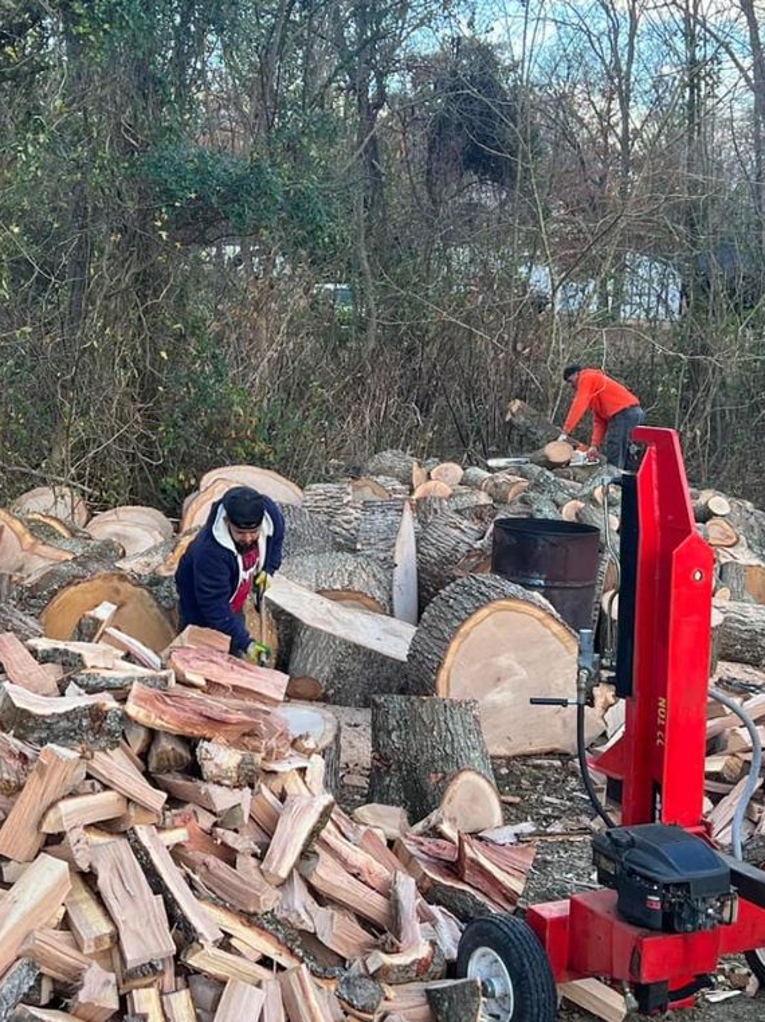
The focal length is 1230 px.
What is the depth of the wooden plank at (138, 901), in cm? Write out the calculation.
Edge pixels: (111, 837), (155, 975)
Physical size ~ 42.0 cm
Apparent size = sqrt((155 - 111)**2 + (975 - 837)**2) = 145 px
Depth = focal length * physical size / apparent size = 1230 * 42.0 / 145 = 356.3 cm
